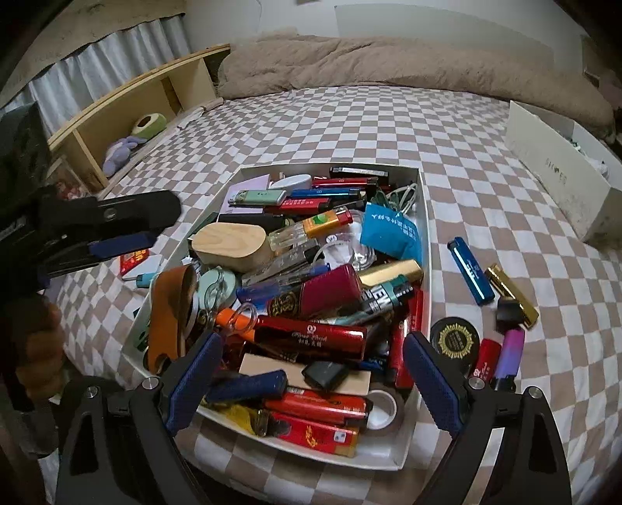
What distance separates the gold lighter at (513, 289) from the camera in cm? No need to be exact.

16 cm

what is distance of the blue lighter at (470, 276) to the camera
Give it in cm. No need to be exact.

19 cm

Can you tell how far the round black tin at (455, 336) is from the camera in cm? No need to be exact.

15 cm

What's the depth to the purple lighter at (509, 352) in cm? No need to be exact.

13 cm

